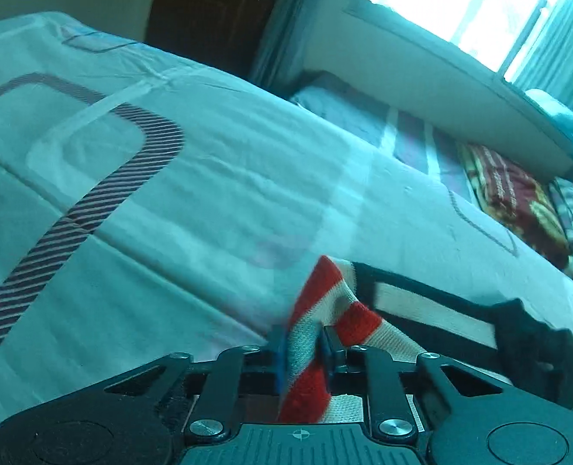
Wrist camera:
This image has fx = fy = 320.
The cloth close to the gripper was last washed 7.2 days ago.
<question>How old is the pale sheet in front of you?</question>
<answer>I can't tell how old the sheet is from a photo.</answer>
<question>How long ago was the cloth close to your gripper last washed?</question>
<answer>It was last washed 7.2 days ago.</answer>
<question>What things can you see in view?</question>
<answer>A pale bed sheet, a striped cloth, patterned fabrics, a window, curtains and a black gripper.</answer>
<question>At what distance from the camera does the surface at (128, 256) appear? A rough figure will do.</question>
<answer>Roughly 144 millimetres</answer>
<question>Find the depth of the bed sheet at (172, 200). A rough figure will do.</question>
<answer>Roughly 172 millimetres</answer>
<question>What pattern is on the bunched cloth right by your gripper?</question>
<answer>It has stripes in red, white and black.</answer>
